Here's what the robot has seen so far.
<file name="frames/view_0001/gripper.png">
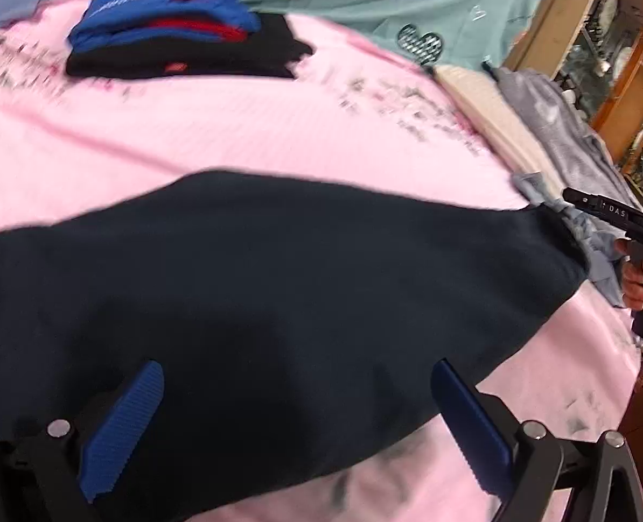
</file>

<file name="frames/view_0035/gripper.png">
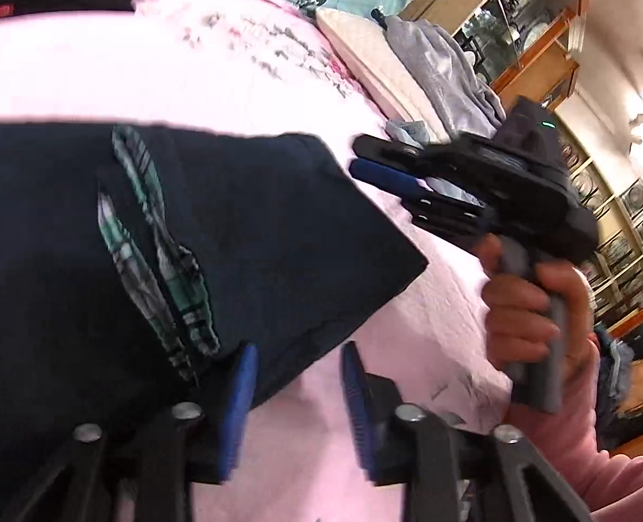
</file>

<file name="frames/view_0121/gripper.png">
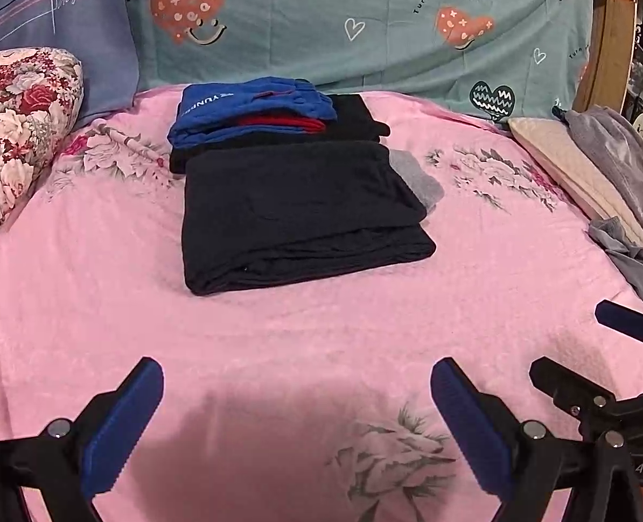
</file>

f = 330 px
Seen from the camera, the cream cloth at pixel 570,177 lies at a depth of 55.2 cm.
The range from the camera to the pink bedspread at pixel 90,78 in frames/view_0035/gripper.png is 17.6 cm.
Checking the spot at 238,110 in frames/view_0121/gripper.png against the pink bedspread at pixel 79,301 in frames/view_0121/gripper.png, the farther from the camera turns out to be the spot at 238,110 in frames/view_0121/gripper.png.
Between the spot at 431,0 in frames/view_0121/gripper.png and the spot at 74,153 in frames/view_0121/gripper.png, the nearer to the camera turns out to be the spot at 74,153 in frames/view_0121/gripper.png.
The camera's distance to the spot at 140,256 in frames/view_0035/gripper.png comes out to 11.6 cm.
